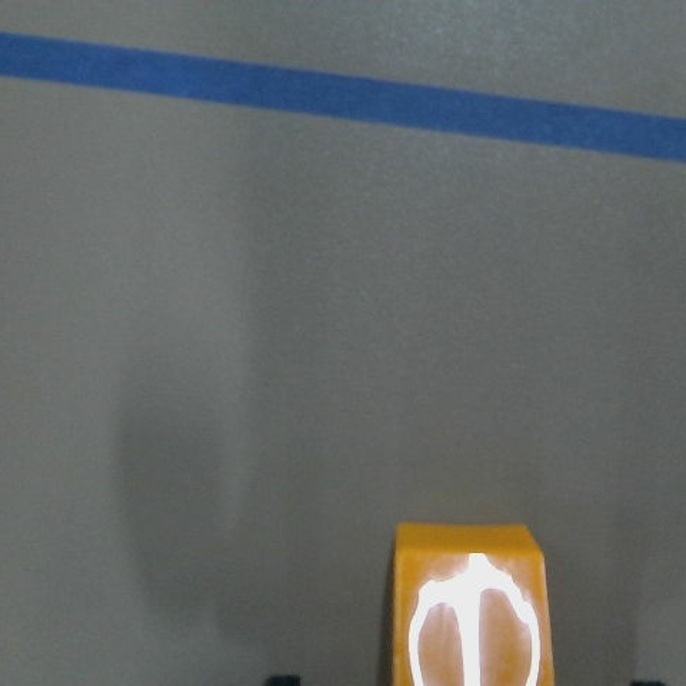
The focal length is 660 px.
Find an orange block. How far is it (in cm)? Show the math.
Pixel: (472, 618)
Endpoints: (393, 605), (548, 605)
Size in the image = 548 - 393 = 155 px
Actual size ≈ 3.1 cm
Depth = focal length × actual size / size in the image = 660 × 3.1 / 155 = 13.2 cm
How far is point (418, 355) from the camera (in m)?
0.155
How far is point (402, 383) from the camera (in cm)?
15.5
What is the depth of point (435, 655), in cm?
12.8
